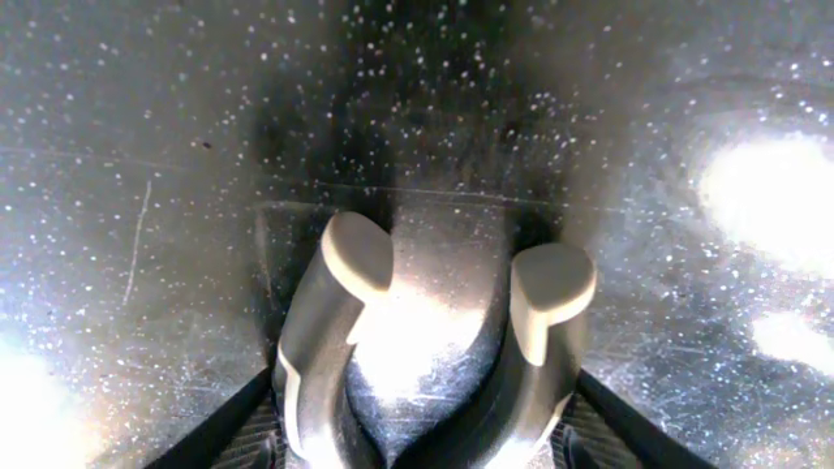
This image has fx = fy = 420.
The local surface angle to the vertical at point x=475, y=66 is 90 deg.
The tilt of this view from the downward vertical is 33 deg.
